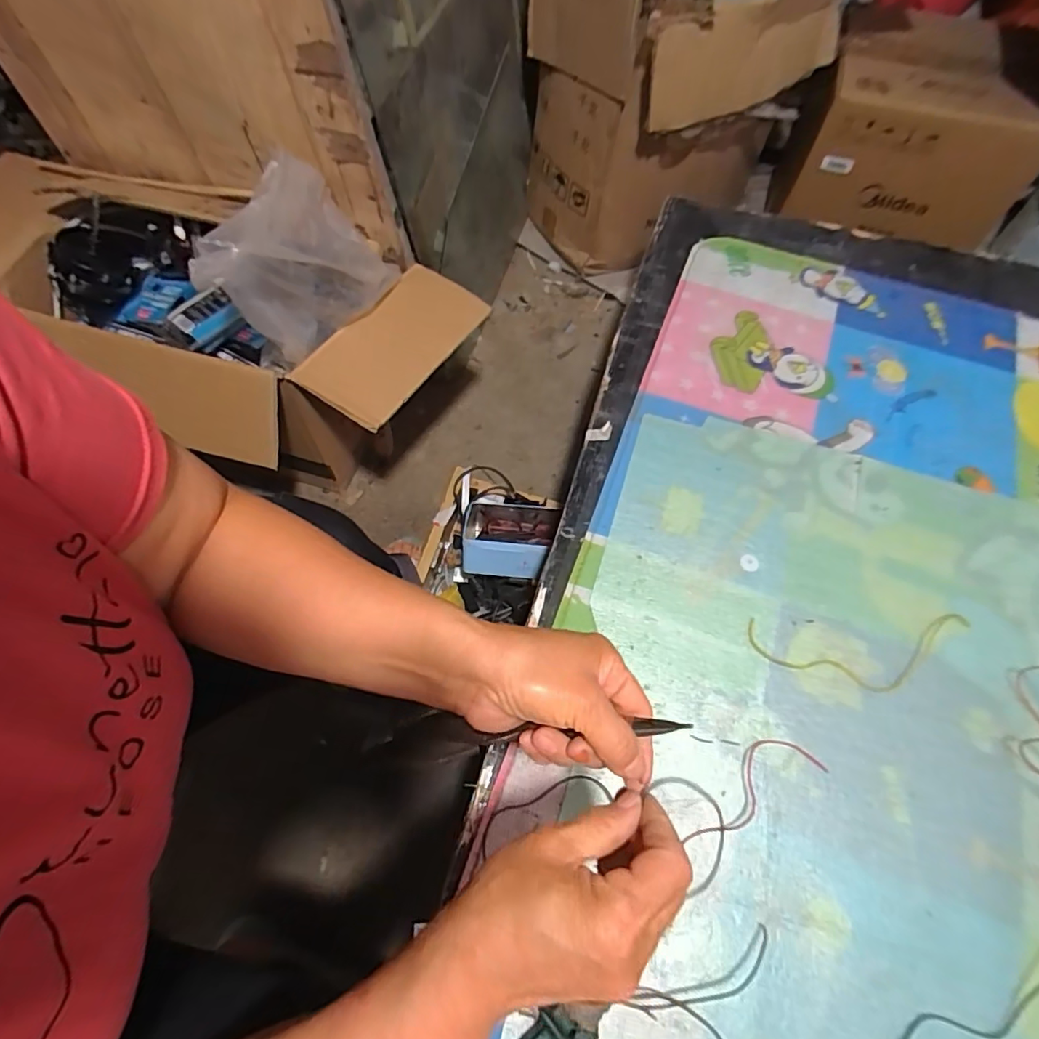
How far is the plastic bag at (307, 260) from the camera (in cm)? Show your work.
Edge pixels: (265, 167), (392, 286)
True span: about 20.3 cm
Span in pixels = sqrt((392 - 265)^2 + (286 - 167)^2) = 174 px
Focal length: about 540 px
Distance from the camera = focal length * true span / span in pixels = 540 * 20.3 / 174 = 63.0 cm
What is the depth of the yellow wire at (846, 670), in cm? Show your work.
Edge pixels: (747, 634), (969, 627)
True span: about 21.5 cm
Span in pixels = sqrt((969 - 747)^2 + (634 - 627)^2) = 222 px
Distance from the camera = focal length * true span / span in pixels = 540 * 21.5 / 222 = 52.3 cm
